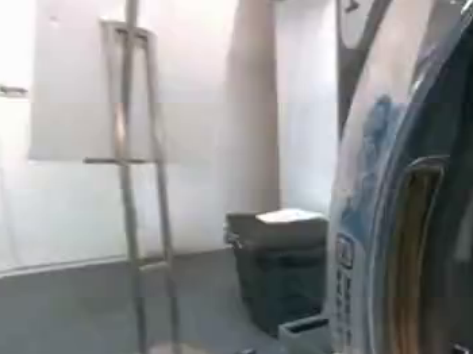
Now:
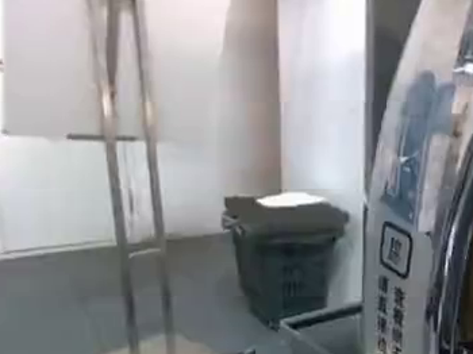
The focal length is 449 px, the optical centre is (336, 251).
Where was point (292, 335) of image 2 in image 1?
[291, 340]
